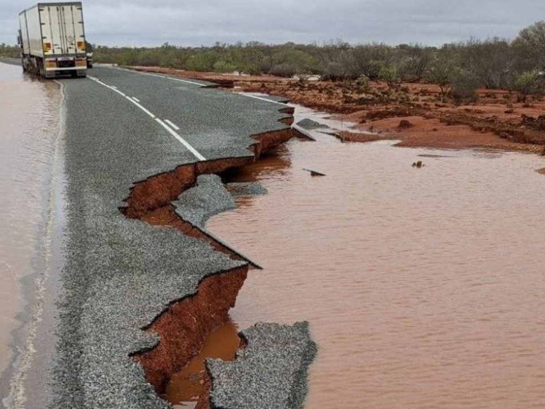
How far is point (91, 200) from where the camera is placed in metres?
9.32

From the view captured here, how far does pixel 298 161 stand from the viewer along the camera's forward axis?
49.6 ft

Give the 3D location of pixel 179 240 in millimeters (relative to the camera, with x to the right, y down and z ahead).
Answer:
(-1037, 403, 7612)

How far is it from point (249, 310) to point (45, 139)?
35.3ft

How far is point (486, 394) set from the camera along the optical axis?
5251 millimetres

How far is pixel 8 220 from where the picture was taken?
30.0 feet

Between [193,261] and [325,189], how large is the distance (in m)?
5.69

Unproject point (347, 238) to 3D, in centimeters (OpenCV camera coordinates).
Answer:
(101, 46, 925)

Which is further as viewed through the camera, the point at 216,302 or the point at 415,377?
the point at 216,302

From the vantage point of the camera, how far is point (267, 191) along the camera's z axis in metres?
11.8

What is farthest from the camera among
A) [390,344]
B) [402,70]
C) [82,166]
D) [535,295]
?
[402,70]

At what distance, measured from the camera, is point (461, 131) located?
64.0 feet

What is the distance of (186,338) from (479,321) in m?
2.84

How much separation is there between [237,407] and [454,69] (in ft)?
108

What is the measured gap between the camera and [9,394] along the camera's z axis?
4.64 m

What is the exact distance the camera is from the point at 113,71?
44.9m

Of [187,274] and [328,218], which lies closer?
[187,274]

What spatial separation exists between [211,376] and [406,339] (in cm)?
215

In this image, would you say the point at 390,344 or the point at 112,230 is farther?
the point at 112,230

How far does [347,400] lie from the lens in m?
5.17

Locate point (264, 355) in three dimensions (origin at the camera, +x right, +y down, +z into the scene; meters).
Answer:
(-0.06, 1.17, 5.28)

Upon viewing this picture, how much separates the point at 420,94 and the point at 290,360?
96.9 ft

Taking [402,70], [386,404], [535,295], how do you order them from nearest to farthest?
[386,404] < [535,295] < [402,70]
